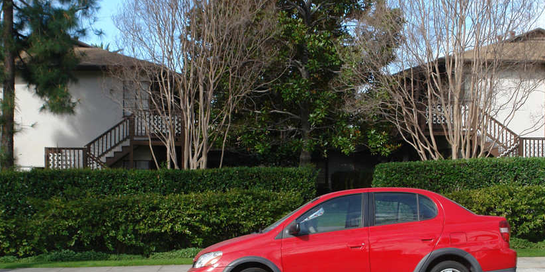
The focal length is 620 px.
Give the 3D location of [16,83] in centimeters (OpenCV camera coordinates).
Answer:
(-957, -196, 2320)

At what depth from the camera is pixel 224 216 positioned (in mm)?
13351

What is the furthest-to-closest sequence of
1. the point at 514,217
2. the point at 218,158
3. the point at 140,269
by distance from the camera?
the point at 218,158
the point at 514,217
the point at 140,269

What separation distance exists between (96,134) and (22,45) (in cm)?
468

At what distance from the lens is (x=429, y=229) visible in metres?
7.90

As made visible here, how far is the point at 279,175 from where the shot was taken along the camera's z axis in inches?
619

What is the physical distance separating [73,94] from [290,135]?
8.22m

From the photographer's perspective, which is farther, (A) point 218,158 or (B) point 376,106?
(A) point 218,158

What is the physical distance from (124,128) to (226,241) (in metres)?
15.0

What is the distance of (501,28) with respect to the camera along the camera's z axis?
16.4 metres

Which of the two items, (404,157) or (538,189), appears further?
(404,157)

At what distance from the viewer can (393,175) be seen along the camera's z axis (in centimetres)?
1618

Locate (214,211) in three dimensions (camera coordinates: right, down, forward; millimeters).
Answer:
(-1240, 1613, 13362)

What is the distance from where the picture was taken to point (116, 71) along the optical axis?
18.9m

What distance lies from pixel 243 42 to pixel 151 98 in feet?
10.3

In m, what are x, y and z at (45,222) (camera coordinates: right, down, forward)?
(-4.70, 1.79, 12.87)

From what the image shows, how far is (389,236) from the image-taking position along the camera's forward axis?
7.85 metres

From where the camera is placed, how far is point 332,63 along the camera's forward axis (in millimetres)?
20413

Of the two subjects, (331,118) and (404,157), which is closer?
(331,118)

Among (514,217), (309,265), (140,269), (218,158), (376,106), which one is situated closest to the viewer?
(309,265)

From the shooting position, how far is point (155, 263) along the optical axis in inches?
482

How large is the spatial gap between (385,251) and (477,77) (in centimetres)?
1028

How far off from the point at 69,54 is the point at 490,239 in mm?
15627
